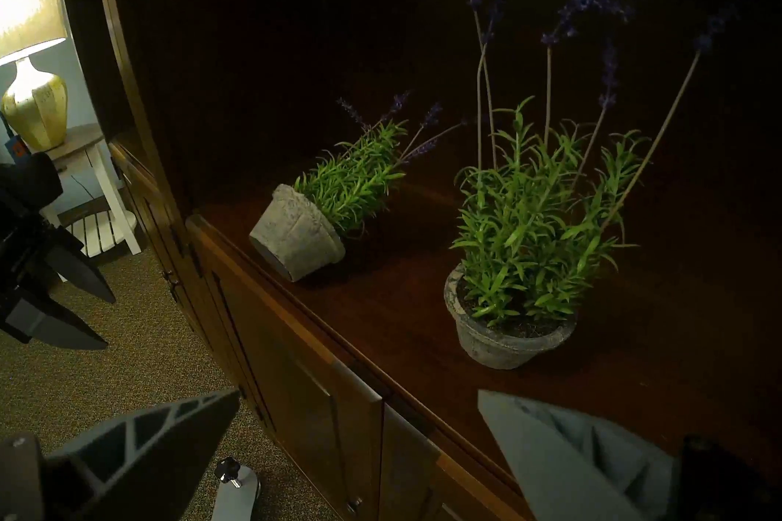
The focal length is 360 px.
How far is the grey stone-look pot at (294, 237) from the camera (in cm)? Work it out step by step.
Real size ≈ 7.8 cm
Edges: (267, 207), (321, 266)
Apparent size = √((321 - 267)² + (266 - 207)²) = 80 px
Depth = focal length · real size / apparent size = 360 · 7.8 / 80 = 35.1 cm
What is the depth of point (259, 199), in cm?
53.2
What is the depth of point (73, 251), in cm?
32.3
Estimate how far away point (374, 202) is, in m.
0.351
